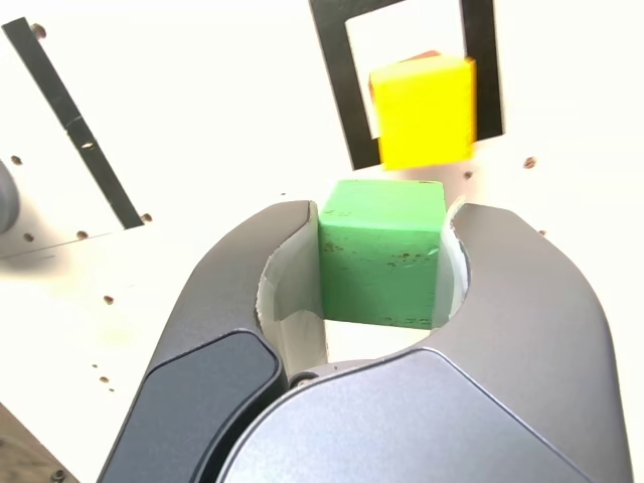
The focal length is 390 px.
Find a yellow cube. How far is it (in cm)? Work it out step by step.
Pixel: (423, 110)
Edges: (375, 115), (475, 103)
Span in the image = √((475 - 375)² + (115 - 103)²) = 101 px
True span ≈ 4.2 cm
Depth = focal length · true span / span in the image = 390 · 4.2 / 101 = 16.2 cm
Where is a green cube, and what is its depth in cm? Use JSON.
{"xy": [382, 252], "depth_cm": 10.8}
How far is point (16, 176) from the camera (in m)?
0.300
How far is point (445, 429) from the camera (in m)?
0.053
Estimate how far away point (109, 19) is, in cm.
23.7
